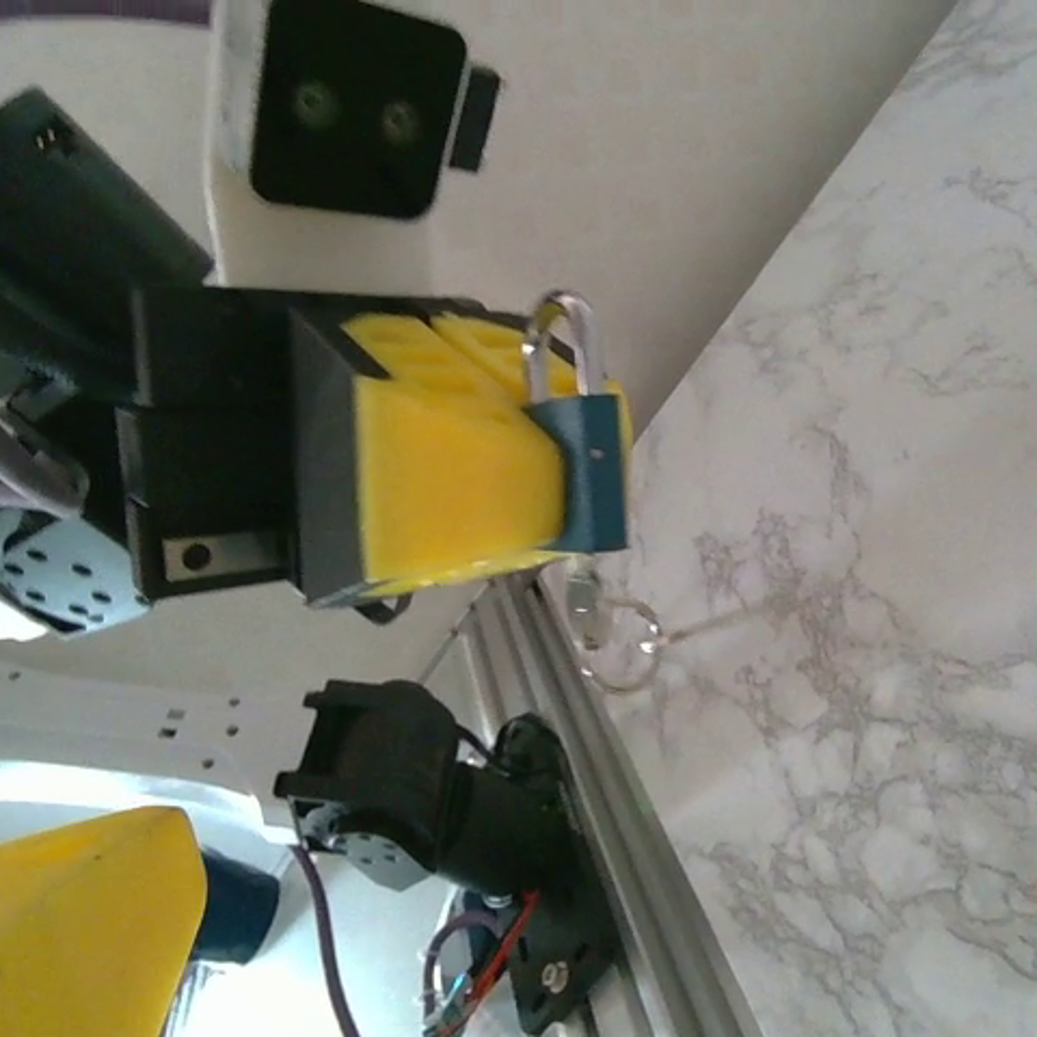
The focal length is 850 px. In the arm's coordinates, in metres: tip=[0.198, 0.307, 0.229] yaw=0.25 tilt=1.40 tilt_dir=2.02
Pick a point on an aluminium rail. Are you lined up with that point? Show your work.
Aluminium rail: at (638, 867)
Spot straight below the gripper: right of the image
Gap right in the image ≈ -0.227 m
Gap up in the image ≈ 0.168 m
Image right, in the arm's axes = (cos(yaw), sin(yaw)) = (cos(0.25), sin(0.25)) = (0.969, 0.247)
Image up, in the arm's axes = (-sin(yaw), cos(yaw)) = (-0.247, 0.969)
Move = gap right × image right + gap up × image up = -0.227 × (0.969, 0.247) + 0.168 × (-0.247, 0.969) = (-0.261, 0.107) m
New position = tip + move = (0.198, 0.307) + (-0.261, 0.107) = (-0.063, 0.414) m
Distance to move = √((-0.261)² + 0.107²) = 0.282 m
Lined up (within 0.02 m)? 0.282 ≥ 0.02, so no
